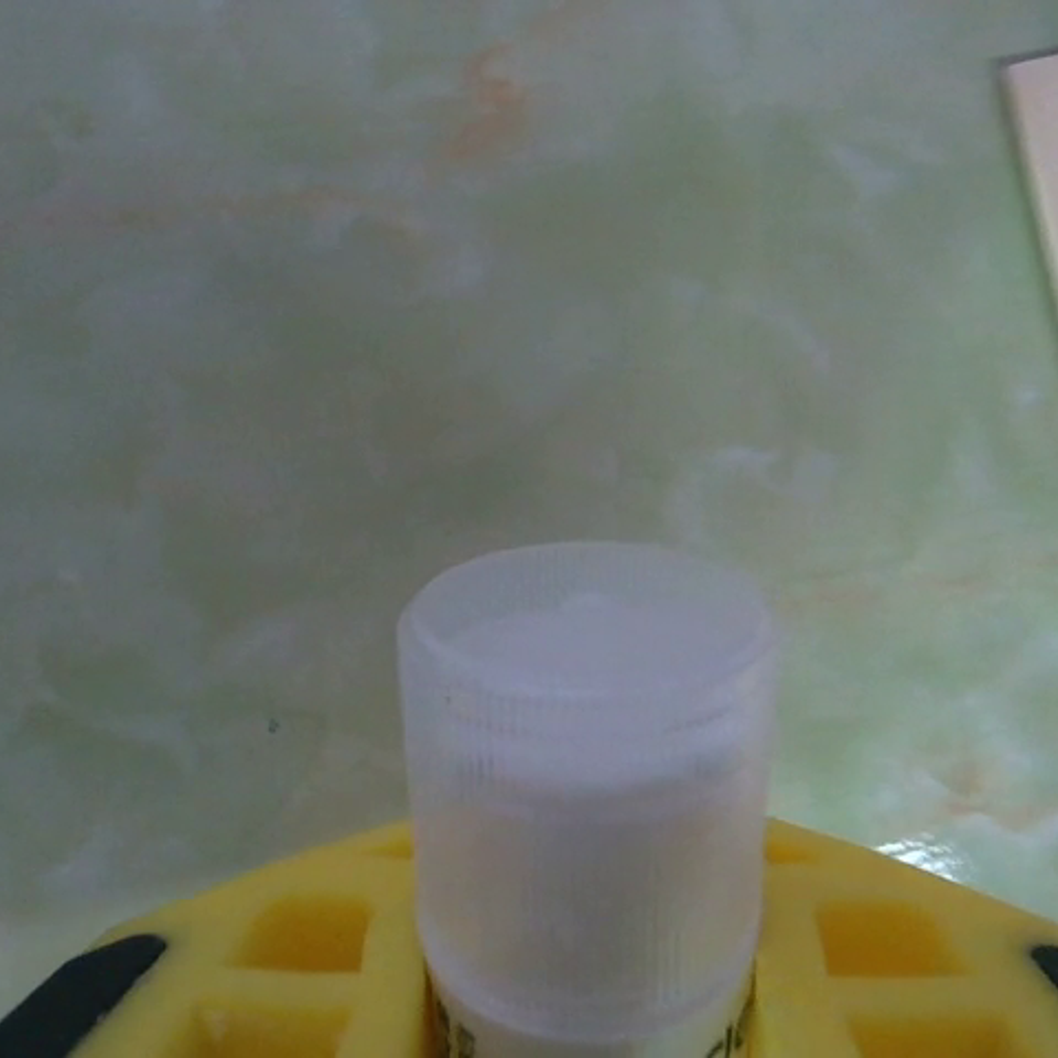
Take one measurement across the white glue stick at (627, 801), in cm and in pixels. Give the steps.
Actual size ~ 2.2 cm
Edge pixels: (411, 801), (763, 801)
Size in pixels = 763 - 411 = 352 px
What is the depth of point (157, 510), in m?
0.107
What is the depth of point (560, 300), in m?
0.115
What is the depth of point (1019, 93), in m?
0.125
